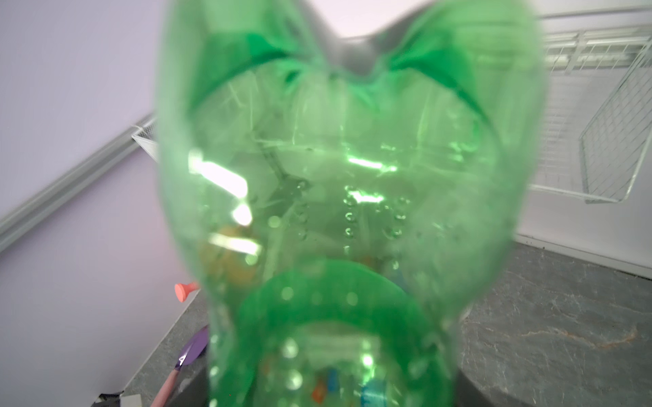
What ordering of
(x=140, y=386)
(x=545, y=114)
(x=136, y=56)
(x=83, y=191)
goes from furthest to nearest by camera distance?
1. (x=140, y=386)
2. (x=136, y=56)
3. (x=83, y=191)
4. (x=545, y=114)

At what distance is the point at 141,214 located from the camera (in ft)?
1.777

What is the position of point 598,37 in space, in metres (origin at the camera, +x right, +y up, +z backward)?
(0.311, 0.172, -0.263)

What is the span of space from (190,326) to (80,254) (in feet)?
0.957

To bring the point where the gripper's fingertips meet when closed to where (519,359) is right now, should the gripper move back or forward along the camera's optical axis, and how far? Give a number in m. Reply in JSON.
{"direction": "forward", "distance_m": 0.314}

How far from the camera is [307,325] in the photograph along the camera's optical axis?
0.188 ft

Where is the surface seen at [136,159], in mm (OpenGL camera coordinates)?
(-432, 76, -511)

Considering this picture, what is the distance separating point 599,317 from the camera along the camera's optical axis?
0.415m

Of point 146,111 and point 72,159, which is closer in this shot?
point 72,159

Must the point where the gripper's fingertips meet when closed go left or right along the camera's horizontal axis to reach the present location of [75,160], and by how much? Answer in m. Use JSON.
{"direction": "left", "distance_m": 0.485}

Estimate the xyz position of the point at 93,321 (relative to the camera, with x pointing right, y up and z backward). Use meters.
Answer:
(-0.523, -0.260, -0.506)

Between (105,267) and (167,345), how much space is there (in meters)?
0.246

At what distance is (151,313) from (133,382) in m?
0.144

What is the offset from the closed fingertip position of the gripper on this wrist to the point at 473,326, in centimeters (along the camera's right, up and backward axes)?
(28.7, -19.1, -35.9)

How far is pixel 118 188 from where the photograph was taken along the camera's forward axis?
1.621 feet

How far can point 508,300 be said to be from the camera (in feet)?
1.523

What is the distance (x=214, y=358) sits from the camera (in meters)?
0.054

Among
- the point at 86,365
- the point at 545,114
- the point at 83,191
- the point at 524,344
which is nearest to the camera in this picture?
the point at 545,114

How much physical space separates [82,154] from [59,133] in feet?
0.141

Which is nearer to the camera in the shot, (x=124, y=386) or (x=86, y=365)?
(x=86, y=365)

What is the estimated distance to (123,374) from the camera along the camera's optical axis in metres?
0.578

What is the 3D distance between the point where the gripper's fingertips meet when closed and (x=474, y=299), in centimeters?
49.6

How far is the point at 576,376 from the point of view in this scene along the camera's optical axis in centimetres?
37.8

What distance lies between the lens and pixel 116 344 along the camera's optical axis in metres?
0.552

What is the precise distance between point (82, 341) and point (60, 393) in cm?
10.3

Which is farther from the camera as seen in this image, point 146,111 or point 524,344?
point 146,111

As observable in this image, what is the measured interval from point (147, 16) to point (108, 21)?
73mm
